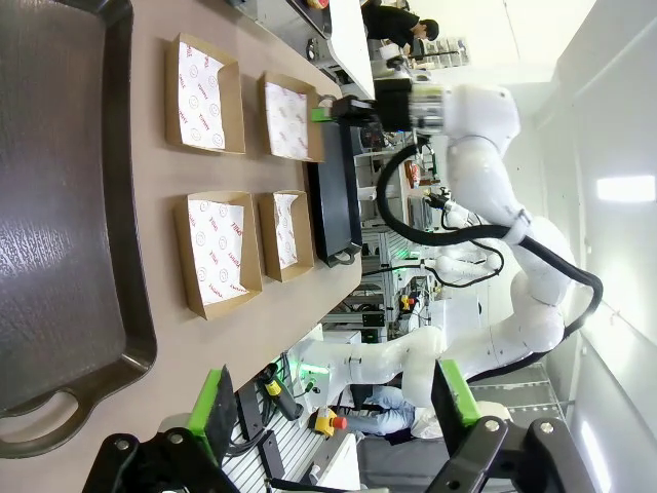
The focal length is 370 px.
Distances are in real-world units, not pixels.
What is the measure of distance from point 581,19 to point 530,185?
2.125 meters

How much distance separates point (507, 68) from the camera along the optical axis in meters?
3.576

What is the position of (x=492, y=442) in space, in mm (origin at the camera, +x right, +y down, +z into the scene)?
(40, 46, 76)

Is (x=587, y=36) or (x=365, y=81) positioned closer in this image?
(x=365, y=81)

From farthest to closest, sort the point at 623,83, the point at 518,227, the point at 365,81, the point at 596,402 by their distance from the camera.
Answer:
the point at 596,402 > the point at 623,83 > the point at 365,81 > the point at 518,227

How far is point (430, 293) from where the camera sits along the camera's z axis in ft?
9.196

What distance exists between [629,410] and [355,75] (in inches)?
131.95

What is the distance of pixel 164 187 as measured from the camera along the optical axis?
38.5 centimetres

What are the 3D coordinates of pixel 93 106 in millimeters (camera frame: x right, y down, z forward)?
(-222, -138, 285)

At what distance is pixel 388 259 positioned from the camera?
7.928ft

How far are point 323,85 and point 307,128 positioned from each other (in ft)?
0.864

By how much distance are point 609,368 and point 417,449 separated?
197.2cm

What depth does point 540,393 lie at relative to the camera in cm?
404.4

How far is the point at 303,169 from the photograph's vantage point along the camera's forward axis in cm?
74.4

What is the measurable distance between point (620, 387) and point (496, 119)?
3386mm

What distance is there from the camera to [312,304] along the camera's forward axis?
74.8cm

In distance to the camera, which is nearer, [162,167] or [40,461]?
[40,461]

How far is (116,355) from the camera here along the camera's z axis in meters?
0.303

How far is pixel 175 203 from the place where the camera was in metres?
0.402

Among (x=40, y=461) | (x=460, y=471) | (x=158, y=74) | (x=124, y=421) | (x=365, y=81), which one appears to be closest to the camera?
(x=460, y=471)

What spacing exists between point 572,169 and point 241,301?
418.8cm

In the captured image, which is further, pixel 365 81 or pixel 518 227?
pixel 365 81

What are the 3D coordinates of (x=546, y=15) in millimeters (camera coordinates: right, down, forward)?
(2447, -2634, 3031)
